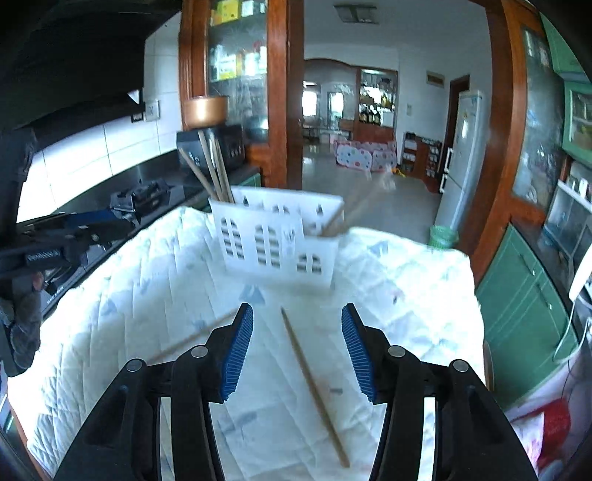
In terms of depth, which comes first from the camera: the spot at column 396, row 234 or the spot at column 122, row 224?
the spot at column 122, row 224

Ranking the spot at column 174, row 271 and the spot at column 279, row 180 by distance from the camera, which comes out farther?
the spot at column 279, row 180

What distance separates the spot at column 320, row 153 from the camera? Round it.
442 cm

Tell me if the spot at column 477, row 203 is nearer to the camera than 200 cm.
yes

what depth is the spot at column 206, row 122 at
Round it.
83 cm

